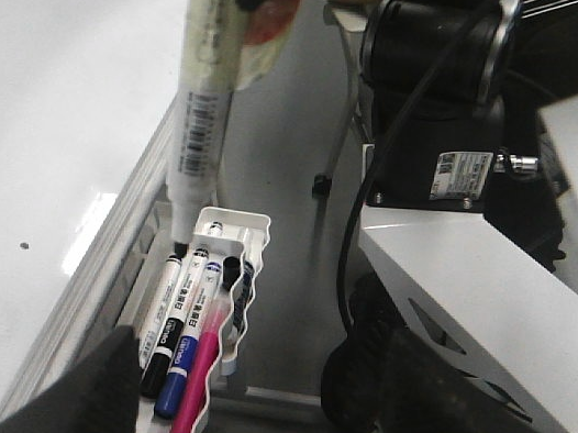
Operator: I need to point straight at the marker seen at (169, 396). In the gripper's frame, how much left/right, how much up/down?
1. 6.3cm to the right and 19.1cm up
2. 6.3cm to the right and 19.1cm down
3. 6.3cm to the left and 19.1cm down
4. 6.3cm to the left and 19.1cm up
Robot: 3
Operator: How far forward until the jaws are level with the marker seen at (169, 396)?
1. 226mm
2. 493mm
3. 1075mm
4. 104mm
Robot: 1
